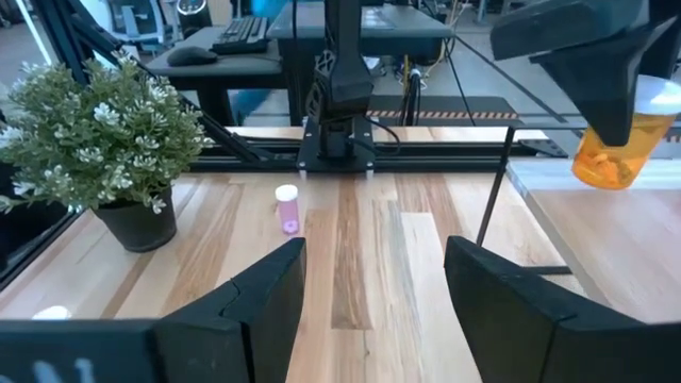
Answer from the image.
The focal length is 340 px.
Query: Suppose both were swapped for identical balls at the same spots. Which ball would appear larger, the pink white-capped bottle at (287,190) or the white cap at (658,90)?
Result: The white cap.
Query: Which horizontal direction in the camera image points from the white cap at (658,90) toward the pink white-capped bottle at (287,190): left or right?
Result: Left.
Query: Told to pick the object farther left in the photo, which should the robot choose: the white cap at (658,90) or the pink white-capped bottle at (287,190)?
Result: The pink white-capped bottle.
